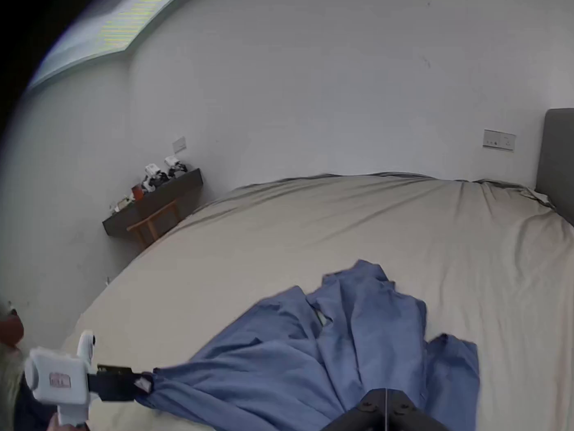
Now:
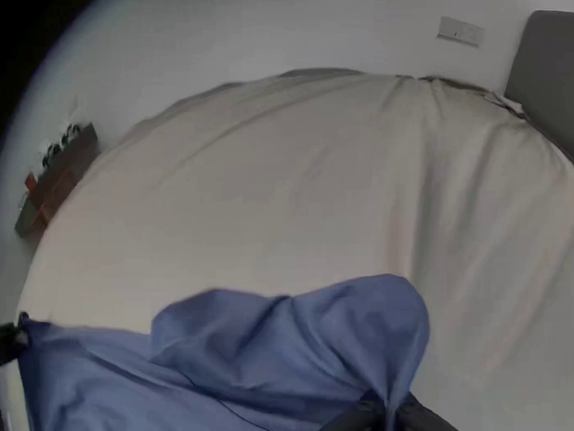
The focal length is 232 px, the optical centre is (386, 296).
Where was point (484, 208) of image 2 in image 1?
[516, 269]
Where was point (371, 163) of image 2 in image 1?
[461, 248]
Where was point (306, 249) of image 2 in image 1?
[442, 282]
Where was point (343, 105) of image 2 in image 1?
[433, 209]
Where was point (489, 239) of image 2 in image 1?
[519, 282]
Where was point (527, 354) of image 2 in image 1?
[537, 323]
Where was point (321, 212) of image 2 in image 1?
[444, 269]
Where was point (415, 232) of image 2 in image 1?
[486, 279]
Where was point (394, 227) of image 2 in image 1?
[477, 277]
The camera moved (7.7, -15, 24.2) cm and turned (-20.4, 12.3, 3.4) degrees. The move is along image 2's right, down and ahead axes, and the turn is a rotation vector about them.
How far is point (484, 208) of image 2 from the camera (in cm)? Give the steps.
In image 1: (516, 269)
Lens distortion: too large to triangulate
Depth ≈ 23.8 cm
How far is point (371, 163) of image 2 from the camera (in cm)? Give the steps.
In image 1: (461, 248)
Lens distortion: too large to triangulate
Depth ≈ 25.6 cm
